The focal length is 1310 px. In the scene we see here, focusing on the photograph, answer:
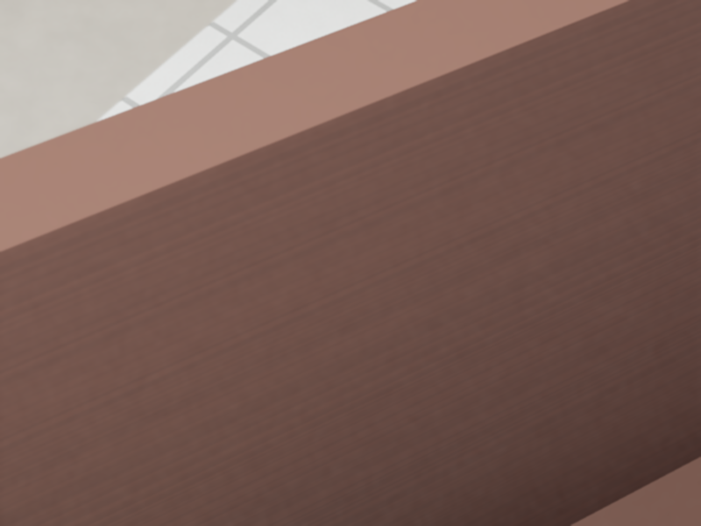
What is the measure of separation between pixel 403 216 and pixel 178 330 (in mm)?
38

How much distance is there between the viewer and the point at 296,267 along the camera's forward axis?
7.60 inches

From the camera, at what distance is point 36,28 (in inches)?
67.64

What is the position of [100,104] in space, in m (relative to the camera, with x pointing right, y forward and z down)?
(-0.314, 1.646, -0.198)

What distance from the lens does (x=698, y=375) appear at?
325 millimetres

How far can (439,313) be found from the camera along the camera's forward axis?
0.228 m

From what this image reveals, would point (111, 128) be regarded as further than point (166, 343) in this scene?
No

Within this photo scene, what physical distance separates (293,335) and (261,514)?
0.061 meters

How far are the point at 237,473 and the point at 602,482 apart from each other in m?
0.148

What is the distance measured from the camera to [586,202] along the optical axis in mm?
223

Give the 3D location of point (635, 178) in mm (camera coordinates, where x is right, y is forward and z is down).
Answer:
(49, 225, -15)

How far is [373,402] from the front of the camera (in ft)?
0.795

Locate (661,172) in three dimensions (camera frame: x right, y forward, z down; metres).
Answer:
(0.054, 0.228, -0.016)

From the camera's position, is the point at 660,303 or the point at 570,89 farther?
the point at 660,303

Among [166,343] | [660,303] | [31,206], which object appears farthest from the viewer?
[660,303]

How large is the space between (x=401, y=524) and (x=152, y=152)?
158 millimetres

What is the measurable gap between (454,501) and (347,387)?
8.5 cm

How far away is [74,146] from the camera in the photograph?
0.166 m

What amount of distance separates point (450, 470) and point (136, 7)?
5.034ft

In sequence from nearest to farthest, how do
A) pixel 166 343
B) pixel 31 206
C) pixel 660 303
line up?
pixel 31 206 < pixel 166 343 < pixel 660 303

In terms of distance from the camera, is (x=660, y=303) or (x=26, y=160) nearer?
(x=26, y=160)

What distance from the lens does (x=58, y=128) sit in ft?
5.325

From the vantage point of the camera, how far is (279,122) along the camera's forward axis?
0.169 metres
